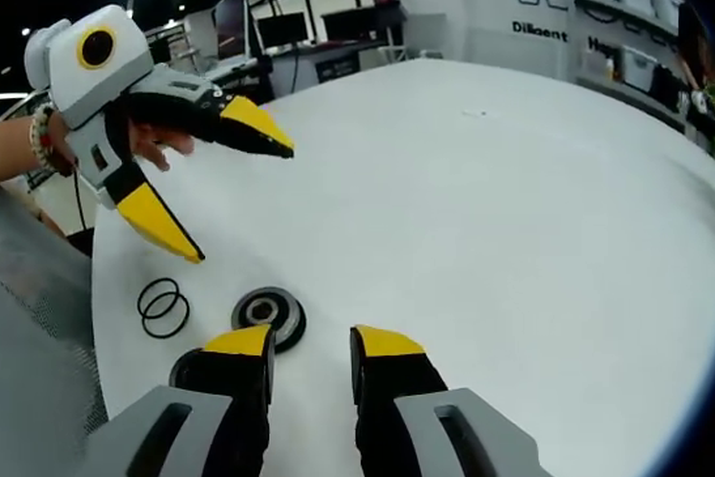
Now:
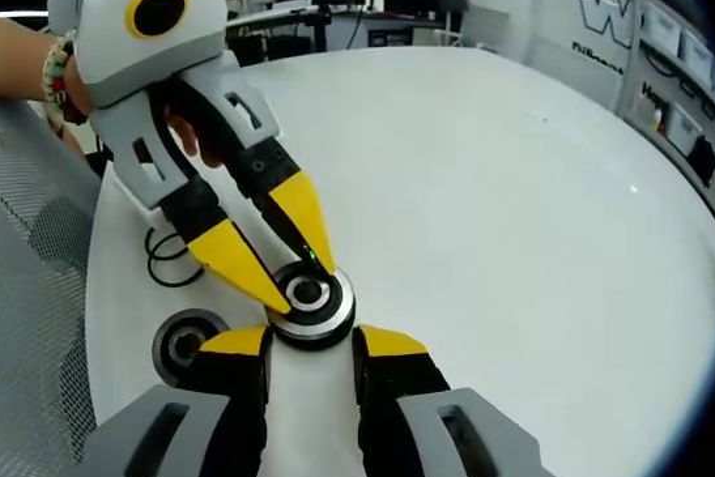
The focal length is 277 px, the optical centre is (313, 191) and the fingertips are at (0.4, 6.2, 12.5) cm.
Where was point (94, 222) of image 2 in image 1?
[92, 293]
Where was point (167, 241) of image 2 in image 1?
[157, 301]
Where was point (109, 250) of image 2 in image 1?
[108, 316]
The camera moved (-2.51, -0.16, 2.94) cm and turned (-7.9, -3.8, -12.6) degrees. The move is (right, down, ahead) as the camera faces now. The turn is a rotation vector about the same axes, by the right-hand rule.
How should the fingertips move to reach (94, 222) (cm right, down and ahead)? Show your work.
In image 1: (92, 293)
Lens distortion: too large to triangulate
Depth ≈ 18.5 cm
Right of the camera ≈ -19.0 cm
Down from the camera ≈ 2.7 cm
Offset = (right, down, depth) − fingertips = (-19.0, 2.7, 18.5) − (0.4, 6.2, 12.5) = (-19.4, -3.5, 6.0) cm
Is that point where the fingertips would close? no
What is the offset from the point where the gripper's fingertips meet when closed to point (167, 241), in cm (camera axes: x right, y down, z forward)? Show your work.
In image 1: (157, 301)
Lens distortion: too large to triangulate
Depth ≈ 17.0 cm
Right of the camera ≈ -10.0 cm
Down from the camera ≈ 3.4 cm
Offset = (right, down, depth) − fingertips = (-10.0, 3.4, 17.0) − (0.4, 6.2, 12.5) = (-10.4, -2.8, 4.5) cm
Is that point where the fingertips would close? no
